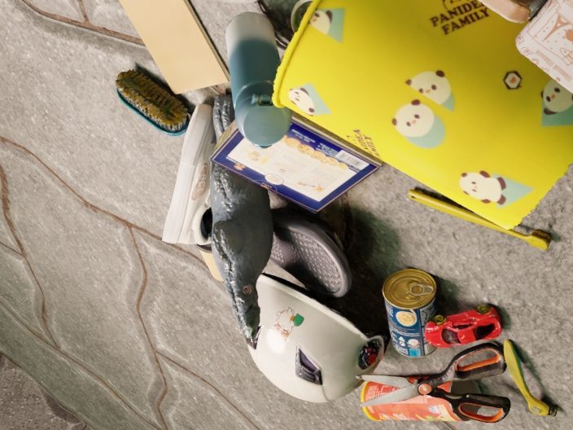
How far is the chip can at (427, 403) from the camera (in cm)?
121.2
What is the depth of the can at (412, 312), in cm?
108.4
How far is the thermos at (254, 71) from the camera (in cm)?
86.8
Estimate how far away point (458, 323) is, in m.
1.019
